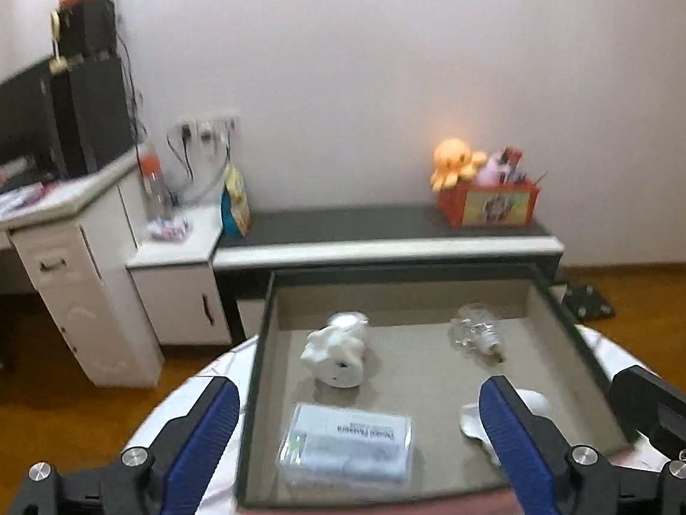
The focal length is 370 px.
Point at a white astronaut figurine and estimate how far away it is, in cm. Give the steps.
Position in the image: (338, 352)
Opposite edges: (331, 386), (337, 314)
Apparent span = √((337 − 331)² + (386 − 314)²) = 72 px
Real span ≈ 6.1 cm
Depth = focal length × real span / apparent span = 370 × 6.1 / 72 = 31.3 cm
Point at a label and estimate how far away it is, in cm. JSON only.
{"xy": [364, 423], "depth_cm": 24.0}
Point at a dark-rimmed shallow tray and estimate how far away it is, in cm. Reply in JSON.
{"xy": [260, 370], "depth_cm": 26.7}
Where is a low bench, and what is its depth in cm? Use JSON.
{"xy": [394, 242], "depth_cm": 113.8}
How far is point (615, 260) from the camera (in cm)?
163.8
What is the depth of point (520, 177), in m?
1.22
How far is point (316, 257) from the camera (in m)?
1.07
